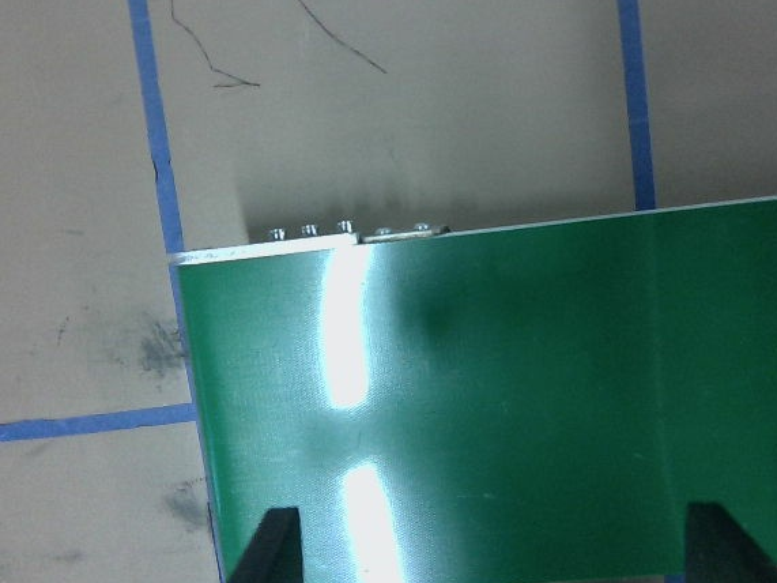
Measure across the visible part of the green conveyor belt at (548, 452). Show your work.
True size ≈ 14.7 cm
Edge pixels: (524, 230), (562, 579)
Size in the image = sqrt((562 - 524)^2 + (579 - 230)^2) = 351 px
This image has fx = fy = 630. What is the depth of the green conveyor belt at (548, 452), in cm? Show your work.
Depth = focal length * true size / size in the image = 630 * 14.7 / 351 = 26.4 cm
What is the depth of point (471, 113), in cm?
31.2
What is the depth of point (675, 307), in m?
0.253
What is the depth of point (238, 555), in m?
0.271
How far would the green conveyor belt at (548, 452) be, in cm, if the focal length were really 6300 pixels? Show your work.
Depth = focal length * true size / size in the image = 6300 * 14.7 / 351 = 263.8 cm
